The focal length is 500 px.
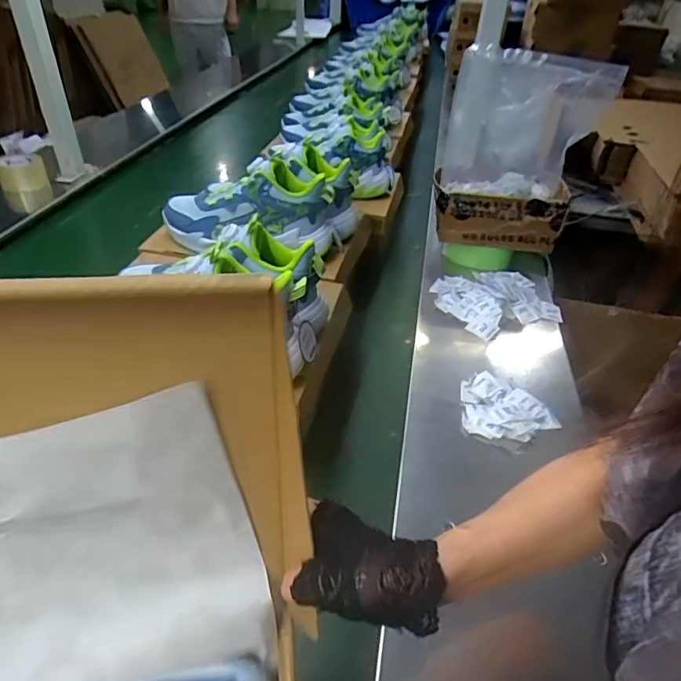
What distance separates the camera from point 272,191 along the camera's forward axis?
71.5 cm

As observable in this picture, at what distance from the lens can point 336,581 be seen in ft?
0.994

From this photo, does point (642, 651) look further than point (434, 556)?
No

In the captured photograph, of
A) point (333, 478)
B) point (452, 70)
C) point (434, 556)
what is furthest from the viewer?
point (452, 70)

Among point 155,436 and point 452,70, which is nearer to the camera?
point 155,436

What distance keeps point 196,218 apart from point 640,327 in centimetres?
103.1

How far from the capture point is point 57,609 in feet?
1.073

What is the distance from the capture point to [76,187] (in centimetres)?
126.9

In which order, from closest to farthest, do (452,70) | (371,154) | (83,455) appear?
(83,455)
(371,154)
(452,70)

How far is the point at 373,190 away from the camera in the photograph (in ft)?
3.304

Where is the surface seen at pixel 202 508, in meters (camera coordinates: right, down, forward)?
(-0.090, 0.109, 0.325)

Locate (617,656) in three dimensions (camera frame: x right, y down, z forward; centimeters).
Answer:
(12.6, 14.4, 22.9)

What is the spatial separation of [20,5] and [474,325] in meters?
1.139

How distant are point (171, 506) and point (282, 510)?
0.073 metres

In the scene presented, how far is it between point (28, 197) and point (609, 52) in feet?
7.656

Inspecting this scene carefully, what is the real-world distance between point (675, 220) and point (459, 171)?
469 mm

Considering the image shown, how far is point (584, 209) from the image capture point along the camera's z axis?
1252 millimetres

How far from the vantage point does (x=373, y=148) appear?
3.185 feet

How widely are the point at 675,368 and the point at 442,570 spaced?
18.2cm

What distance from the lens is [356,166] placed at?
38.32 inches

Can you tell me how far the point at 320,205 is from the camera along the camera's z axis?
74.7 cm

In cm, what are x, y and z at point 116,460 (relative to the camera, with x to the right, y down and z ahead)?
(-13.2, 7.1, 29.7)

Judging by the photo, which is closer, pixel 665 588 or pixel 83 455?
pixel 665 588
